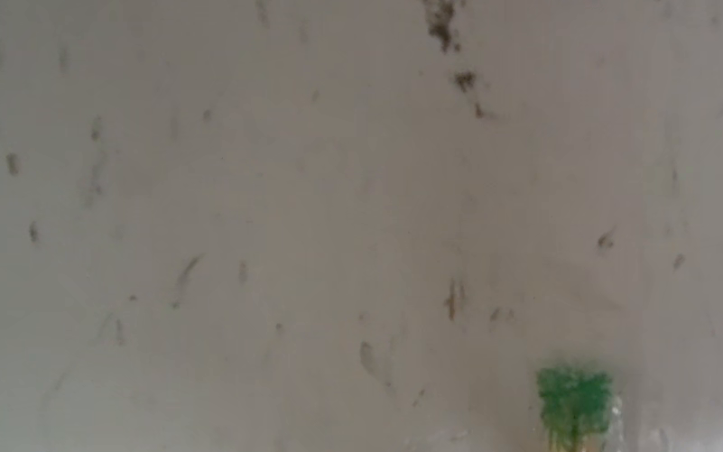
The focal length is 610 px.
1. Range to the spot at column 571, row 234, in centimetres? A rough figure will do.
9 centimetres.
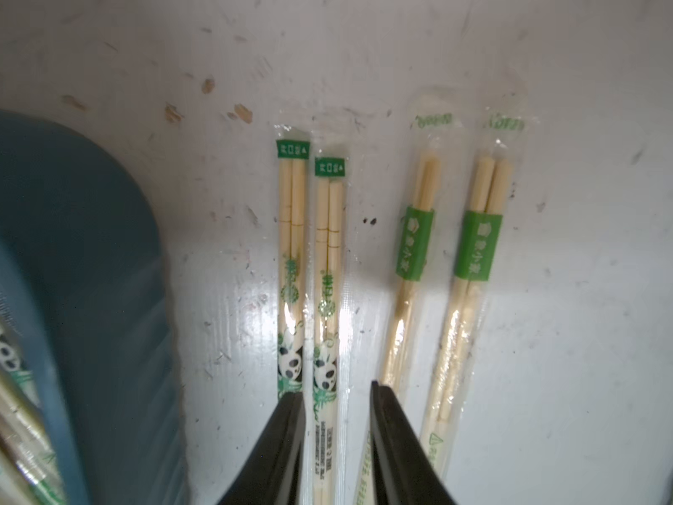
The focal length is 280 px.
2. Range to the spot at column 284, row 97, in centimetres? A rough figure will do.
10 centimetres.
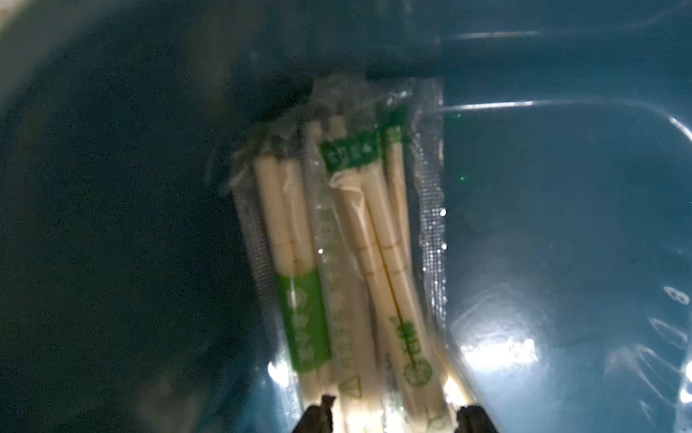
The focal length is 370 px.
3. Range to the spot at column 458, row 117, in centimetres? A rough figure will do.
9 centimetres.
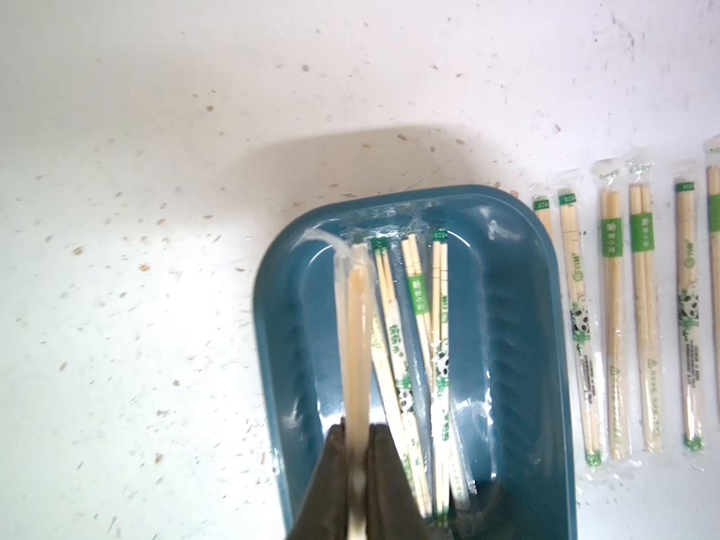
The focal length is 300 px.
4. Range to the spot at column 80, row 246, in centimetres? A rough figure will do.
21 centimetres.
